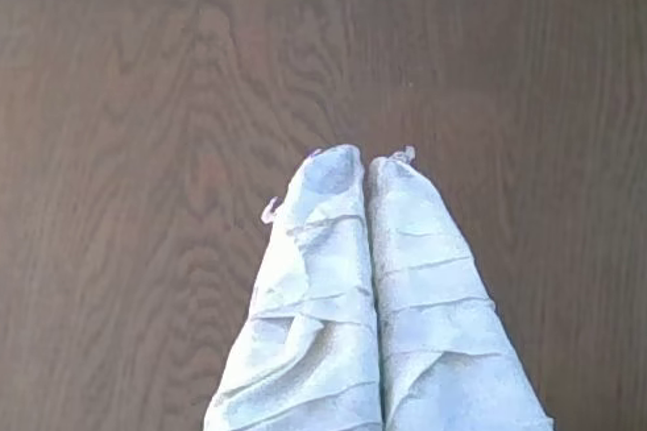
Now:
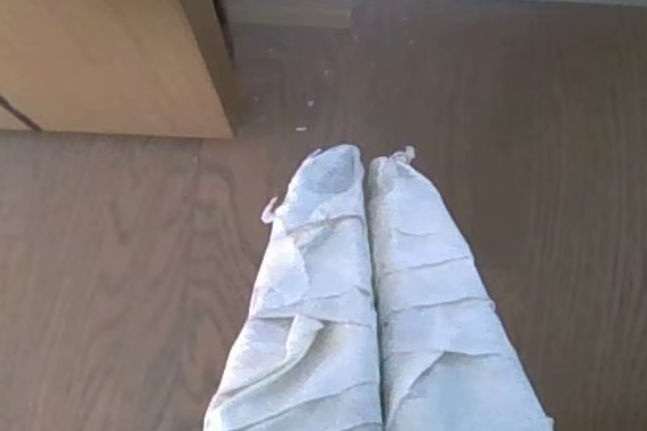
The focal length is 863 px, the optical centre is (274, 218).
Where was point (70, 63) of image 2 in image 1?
out of view
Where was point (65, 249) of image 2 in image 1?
[70, 80]
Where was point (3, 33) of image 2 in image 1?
out of view
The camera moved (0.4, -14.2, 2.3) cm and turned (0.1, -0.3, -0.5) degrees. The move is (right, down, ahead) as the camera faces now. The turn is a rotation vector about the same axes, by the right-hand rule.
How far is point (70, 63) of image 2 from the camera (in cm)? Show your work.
Match in image 1: out of view, so can't triangulate
Depth ≈ 52.8 cm
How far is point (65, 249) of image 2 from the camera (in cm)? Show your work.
Match in image 1: (70, 80)
Lens distortion: small
Corrected for the turn = (70, 80) rotated by (-0.1, 0.3, 0.5) degrees = (76, 80)
Shift in y = 80 − 249 = -169 px
Pixels from centre = 80 − 218 = -138 px
Depth = (focal length × move down − pixels from centre × move ahead) / shift = (863 × (-14.2) − (-138) × 2.3) / (-169) = (-12254.6 − (-317.4)) / (-169) = -11937.2 / (-169) = 70.6 cm
